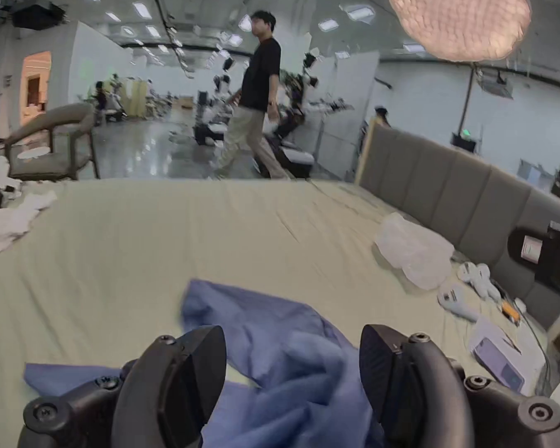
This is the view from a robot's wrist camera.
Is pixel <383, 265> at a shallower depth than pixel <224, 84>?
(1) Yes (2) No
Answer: 1
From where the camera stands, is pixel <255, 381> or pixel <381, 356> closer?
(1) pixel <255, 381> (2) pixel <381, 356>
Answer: 2
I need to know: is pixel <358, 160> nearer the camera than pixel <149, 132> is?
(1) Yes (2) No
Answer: 1
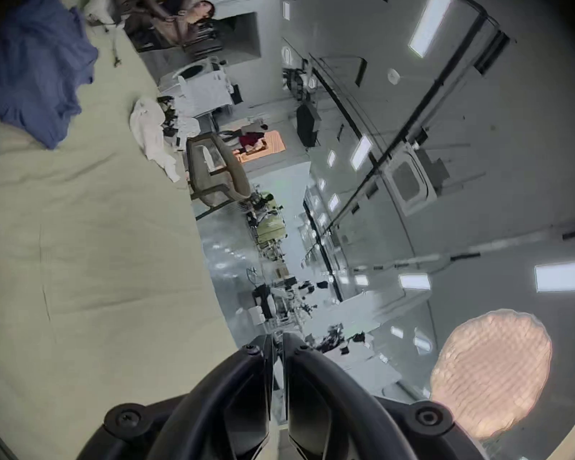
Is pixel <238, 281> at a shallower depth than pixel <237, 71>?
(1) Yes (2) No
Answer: 1
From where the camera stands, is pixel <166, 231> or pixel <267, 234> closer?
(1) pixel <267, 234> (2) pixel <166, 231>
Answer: 2
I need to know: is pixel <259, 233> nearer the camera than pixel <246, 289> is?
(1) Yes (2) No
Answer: 2
